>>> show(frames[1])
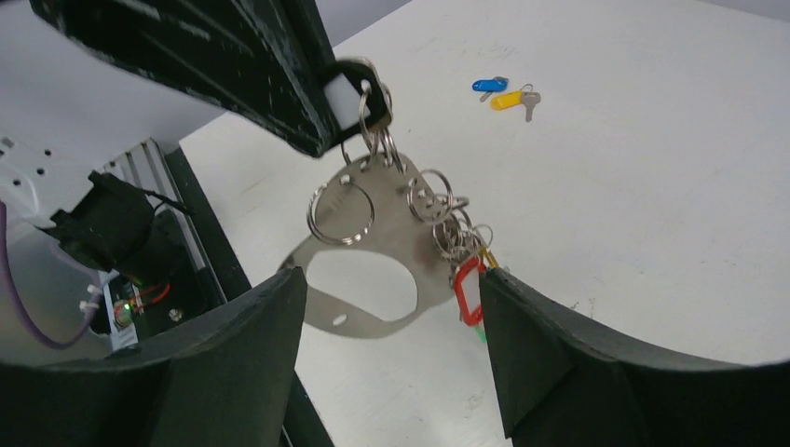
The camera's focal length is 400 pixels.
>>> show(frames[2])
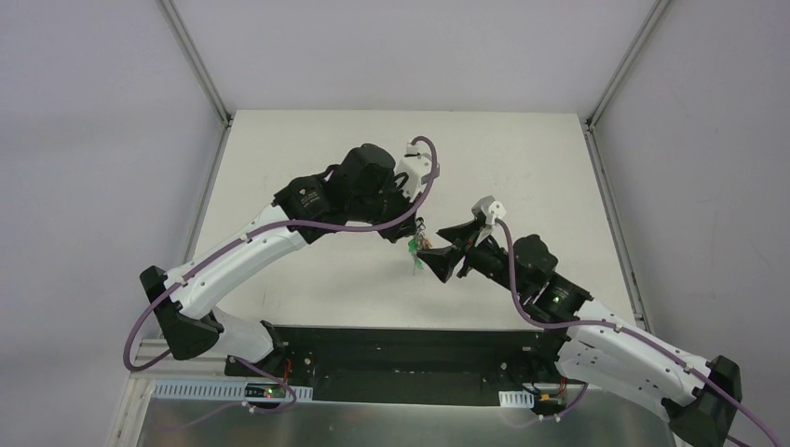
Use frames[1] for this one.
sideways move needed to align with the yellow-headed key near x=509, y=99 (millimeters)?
152 to the right

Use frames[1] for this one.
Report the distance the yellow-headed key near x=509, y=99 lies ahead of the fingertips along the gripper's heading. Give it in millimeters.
385

